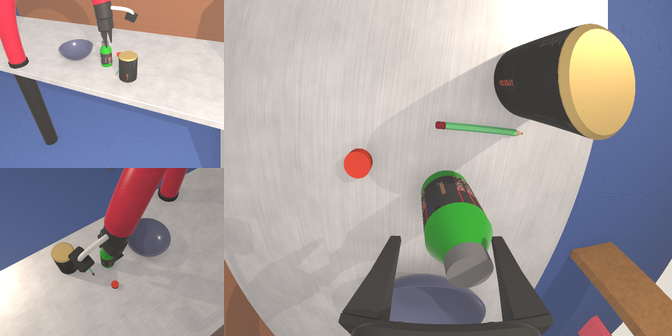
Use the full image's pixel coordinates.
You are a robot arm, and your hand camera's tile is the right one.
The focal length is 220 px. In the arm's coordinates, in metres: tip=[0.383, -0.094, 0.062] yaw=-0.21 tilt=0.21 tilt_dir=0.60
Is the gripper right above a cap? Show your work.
Cap: pixel (358, 163)
Spot straight below the gripper: (446, 239)
Offset right in the picture ≈ -0.072 m
Offset up in the picture ≈ 0.028 m
Picture right, in the arm's axes = (cos(yaw), sin(yaw)) = (cos(-0.21), sin(-0.21)) = (0.978, -0.208)
Picture up, in the arm's axes = (-sin(yaw), cos(yaw)) = (0.208, 0.978)
Move = offset right × picture right + offset up × picture up = -0.072 × (0.978, -0.208) + 0.028 × (0.208, 0.978) = (-0.065, 0.042) m
Goal = tip + move = (0.383, -0.094) + (-0.065, 0.042) = (0.318, -0.052) m
Length of the move = √((-0.065)² + 0.042²) = 0.077 m
Lined up (within 0.02 m)? 0.077 ≥ 0.02, so no
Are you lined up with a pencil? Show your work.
Pencil: pixel (477, 128)
Spot straight below the gripper: (446, 239)
Offset right in the picture ≈ 0.041 m
Offset up in the picture ≈ 0.056 m
Picture right, in the arm's axes = (cos(yaw), sin(yaw)) = (cos(-0.21), sin(-0.21)) = (0.978, -0.208)
Picture up, in the arm's axes = (-sin(yaw), cos(yaw)) = (0.208, 0.978)
Move = offset right × picture right + offset up × picture up = 0.041 × (0.978, -0.208) + 0.056 × (0.208, 0.978) = (0.052, 0.046) m
Goal = tip + move = (0.383, -0.094) + (0.052, 0.046) = (0.435, -0.048) m
Length of the move = √(0.052² + 0.046²) = 0.069 m
Lined up (within 0.02 m)? 0.069 ≥ 0.02, so no
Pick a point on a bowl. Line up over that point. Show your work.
Bowl: pixel (435, 301)
Spot straight below the gripper: (446, 239)
Offset right in the picture ≈ -0.006 m
Offset up in the picture ≈ -0.199 m
Picture right, in the arm's axes = (cos(yaw), sin(yaw)) = (cos(-0.21), sin(-0.21)) = (0.978, -0.208)
Picture up, in the arm's axes = (-sin(yaw), cos(yaw)) = (0.208, 0.978)
Move = offset right × picture right + offset up × picture up = -0.006 × (0.978, -0.208) + (-0.199) × (0.208, 0.978) = (-0.047, -0.193) m
Goal = tip + move = (0.383, -0.094) + (-0.047, -0.193) = (0.336, -0.287) m
Length of the move = √((-0.047)² + (-0.193)²) = 0.199 m
Lined up to begin with (within 0.02 m)? 0.199 ≥ 0.02, so no
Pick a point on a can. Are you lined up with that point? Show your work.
Can: pixel (569, 81)
Spot straight below the gripper: (446, 239)
Offset right in the picture ≈ 0.062 m
Offset up in the picture ≈ 0.099 m
Picture right, in the arm's axes = (cos(yaw), sin(yaw)) = (cos(-0.21), sin(-0.21)) = (0.978, -0.208)
Picture up, in the arm's axes = (-sin(yaw), cos(yaw)) = (0.208, 0.978)
Move = offset right × picture right + offset up × picture up = 0.062 × (0.978, -0.208) + 0.099 × (0.208, 0.978) = (0.081, 0.084) m
Goal = tip + move = (0.383, -0.094) + (0.081, 0.084) = (0.464, -0.010) m
Length of the move = √(0.081² + 0.084²) = 0.117 m
Lined up (within 0.02 m)? 0.117 ≥ 0.02, so no
